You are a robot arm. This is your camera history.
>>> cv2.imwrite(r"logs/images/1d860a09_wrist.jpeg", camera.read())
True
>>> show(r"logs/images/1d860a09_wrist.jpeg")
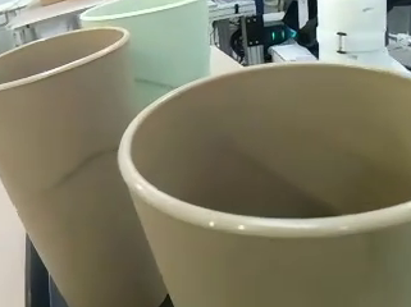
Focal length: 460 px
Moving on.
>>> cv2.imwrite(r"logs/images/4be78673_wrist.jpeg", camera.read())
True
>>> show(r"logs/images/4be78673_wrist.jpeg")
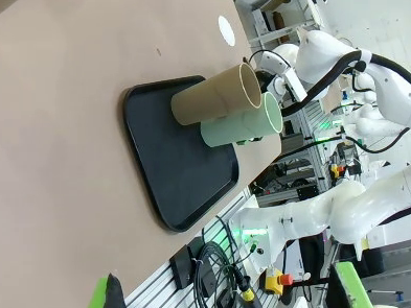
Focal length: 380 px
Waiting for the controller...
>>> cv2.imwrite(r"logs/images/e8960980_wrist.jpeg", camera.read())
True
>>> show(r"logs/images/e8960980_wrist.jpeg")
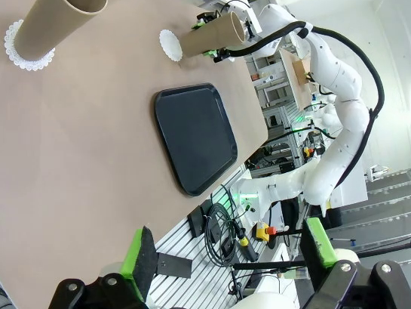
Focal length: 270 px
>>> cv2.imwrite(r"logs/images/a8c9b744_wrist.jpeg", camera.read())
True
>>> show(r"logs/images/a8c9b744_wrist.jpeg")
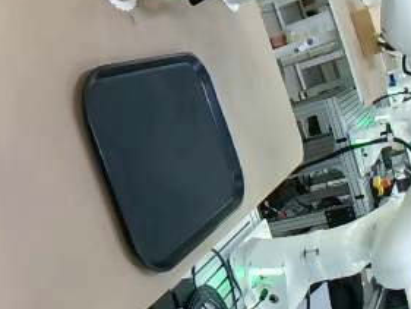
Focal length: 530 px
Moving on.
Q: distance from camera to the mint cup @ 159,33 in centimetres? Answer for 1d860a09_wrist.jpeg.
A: That's 27.4 centimeters.
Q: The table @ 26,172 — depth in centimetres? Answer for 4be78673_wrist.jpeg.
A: About 42.1 centimeters.
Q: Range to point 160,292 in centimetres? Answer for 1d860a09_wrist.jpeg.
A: Roughly 27.1 centimeters.
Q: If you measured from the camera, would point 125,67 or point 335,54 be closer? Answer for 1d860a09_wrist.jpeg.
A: Pretty sure it's point 125,67.
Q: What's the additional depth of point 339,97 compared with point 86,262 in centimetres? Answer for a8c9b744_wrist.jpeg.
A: About 207.9 centimeters.
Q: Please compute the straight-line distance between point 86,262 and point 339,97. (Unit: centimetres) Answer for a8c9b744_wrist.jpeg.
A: About 226.8 centimeters apart.
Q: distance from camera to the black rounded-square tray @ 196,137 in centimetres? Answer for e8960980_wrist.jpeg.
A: Roughly 72.2 centimeters.
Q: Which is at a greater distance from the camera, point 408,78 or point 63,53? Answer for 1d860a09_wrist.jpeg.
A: Point 63,53.
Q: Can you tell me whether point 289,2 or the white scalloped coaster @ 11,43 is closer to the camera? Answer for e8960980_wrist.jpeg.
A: the white scalloped coaster @ 11,43
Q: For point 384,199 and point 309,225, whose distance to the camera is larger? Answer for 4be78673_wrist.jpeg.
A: That's point 309,225.
